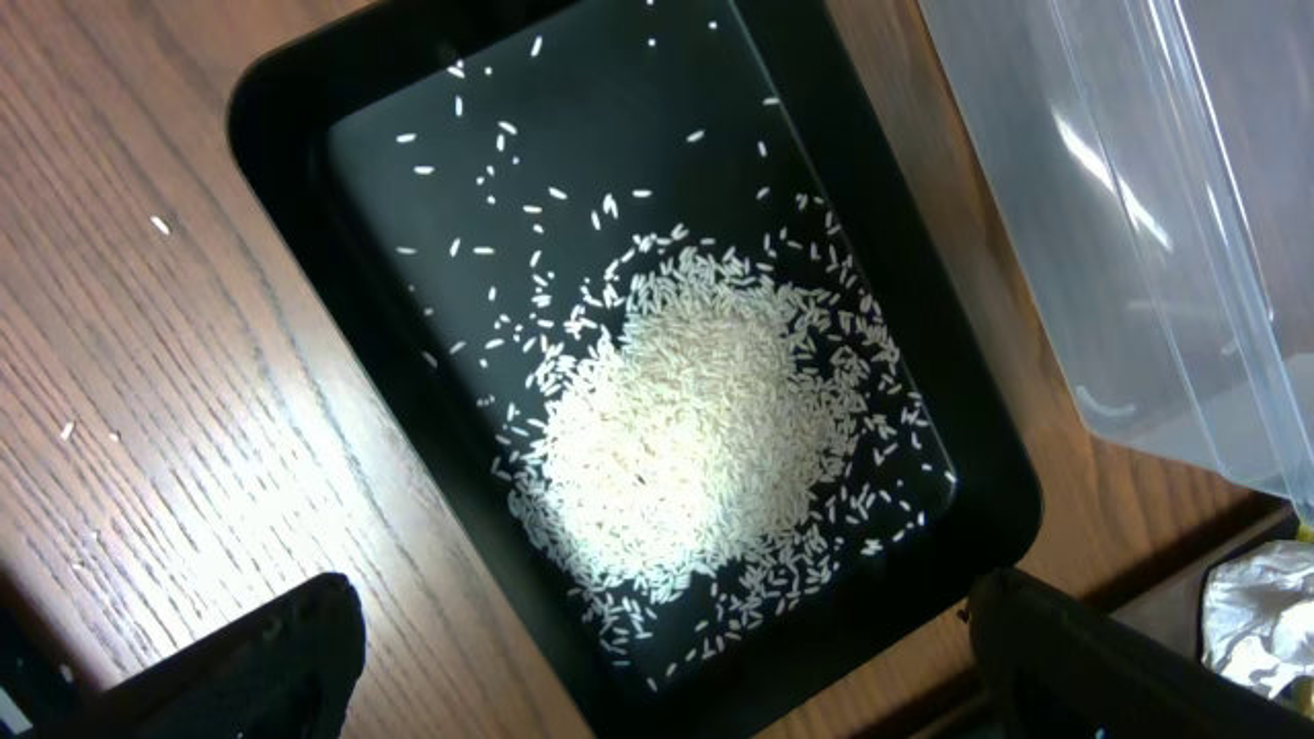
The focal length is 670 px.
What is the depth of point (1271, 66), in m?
0.301
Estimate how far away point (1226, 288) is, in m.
0.197
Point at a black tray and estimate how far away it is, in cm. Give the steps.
Pixel: (313, 115)
Opposite edges: (420, 450), (891, 158)
Span in the image = √((891 - 420)² + (450 - 158)²) = 554 px
Real span ≈ 19.3 cm
Depth = focal length × real span / span in the image = 670 × 19.3 / 554 = 23.3 cm
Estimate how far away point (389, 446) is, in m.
0.243
